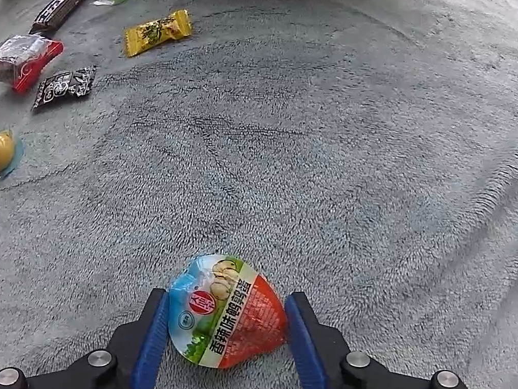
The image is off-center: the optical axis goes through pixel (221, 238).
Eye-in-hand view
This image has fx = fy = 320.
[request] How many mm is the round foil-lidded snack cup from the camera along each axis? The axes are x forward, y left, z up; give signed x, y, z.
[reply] (108, -1, -33)
